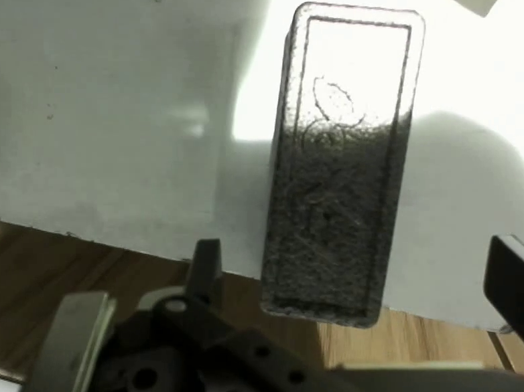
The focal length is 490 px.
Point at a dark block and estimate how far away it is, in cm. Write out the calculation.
Pixel: (336, 178)
Edges: (314, 320), (359, 6)
Apparent size = sqrt((359 - 314)**2 + (320 - 6)**2) = 317 px
Actual size ~ 13.0 cm
Depth = focal length * actual size / apparent size = 490 * 13.0 / 317 = 20.1 cm
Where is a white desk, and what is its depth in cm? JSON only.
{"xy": [74, 132], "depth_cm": 23.3}
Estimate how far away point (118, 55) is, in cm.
22.4
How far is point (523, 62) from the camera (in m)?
0.199
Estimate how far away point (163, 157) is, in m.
0.228
